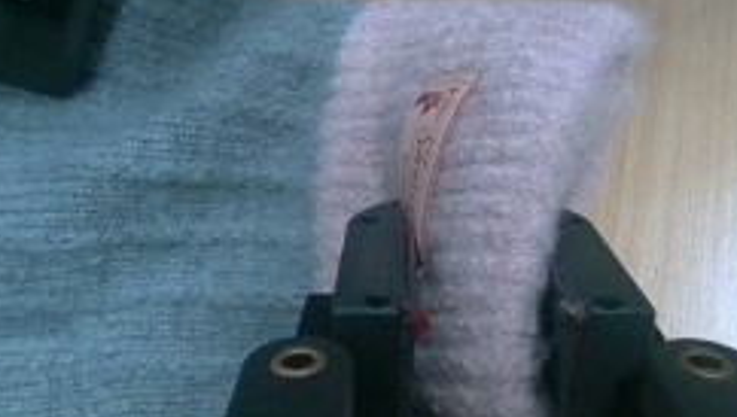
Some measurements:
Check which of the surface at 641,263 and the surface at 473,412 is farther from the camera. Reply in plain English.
The surface at 641,263, by depth.
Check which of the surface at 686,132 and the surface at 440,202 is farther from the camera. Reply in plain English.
The surface at 686,132, by depth.
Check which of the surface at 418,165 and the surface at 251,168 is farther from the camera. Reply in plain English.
The surface at 251,168, by depth.
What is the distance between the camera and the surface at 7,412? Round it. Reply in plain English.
Roughly 10 cm.
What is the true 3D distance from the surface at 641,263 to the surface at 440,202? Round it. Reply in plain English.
Around 10 cm, point to point.
